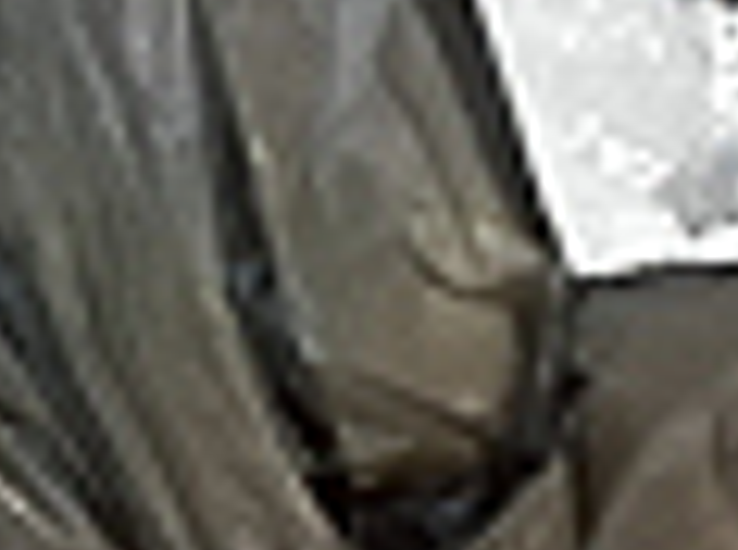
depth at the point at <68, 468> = 5.0 inches
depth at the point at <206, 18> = 5.0 inches
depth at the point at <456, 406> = 5.0 inches
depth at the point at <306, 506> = 4.8 inches
